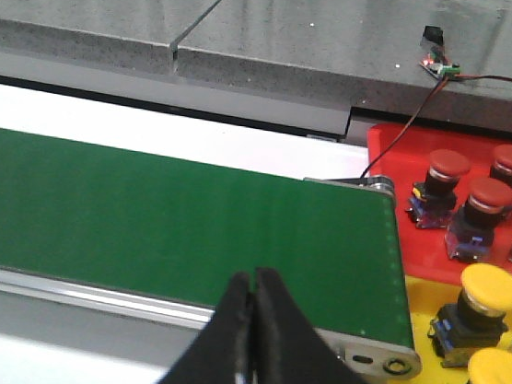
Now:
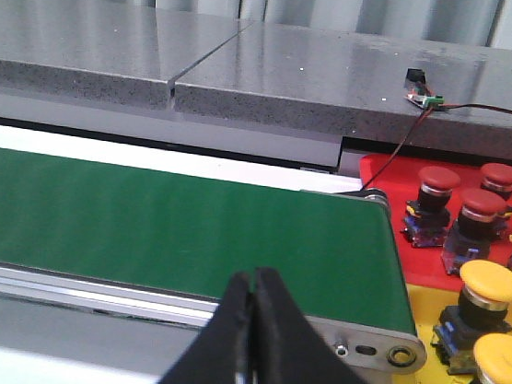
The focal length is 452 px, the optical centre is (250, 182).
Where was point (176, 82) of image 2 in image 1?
[178, 45]
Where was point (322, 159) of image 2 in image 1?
[330, 127]
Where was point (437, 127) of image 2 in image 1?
[452, 100]
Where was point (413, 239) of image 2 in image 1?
[418, 221]
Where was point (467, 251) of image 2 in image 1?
[471, 240]
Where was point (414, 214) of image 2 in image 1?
[420, 197]
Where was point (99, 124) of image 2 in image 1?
[101, 86]
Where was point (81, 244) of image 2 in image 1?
[84, 244]
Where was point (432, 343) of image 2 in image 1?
[428, 334]
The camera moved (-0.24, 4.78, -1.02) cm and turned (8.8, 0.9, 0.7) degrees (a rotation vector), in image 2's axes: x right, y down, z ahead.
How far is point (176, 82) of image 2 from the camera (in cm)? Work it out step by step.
Same point in image 1: (178, 45)
Lens distortion: small
Without the rotation = (178, 45) rotated by (-8.8, -0.9, -0.7) degrees = (172, 119)
Disparity in y = 119 - 82 = 37 px
Pixels from centre = 119 - 182 = -63 px
Depth = (focal length * move down - pixels from centre * move ahead) / disparity = (452 * 4.78 - (-63) * (-1.02)) / 37 = (2160.56 - 64.26) / 37 = 2096.3 / 37 = 56.7 cm
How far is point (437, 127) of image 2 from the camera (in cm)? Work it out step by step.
Same point in image 1: (452, 100)
Lens distortion: small
Without the rotation = (452, 100) rotated by (-8.8, -0.9, -0.7) degrees = (440, 168)
Disparity in y = 168 - 127 = 41 px
Pixels from centre = 168 - 182 = -14 px
Depth = (focal length * move down - pixels from centre * move ahead) / disparity = (452 * 4.78 - (-14) * (-1.02)) / 41 = (2160.56 - 14.28) / 41 = 2146.28 / 41 = 52.3 cm
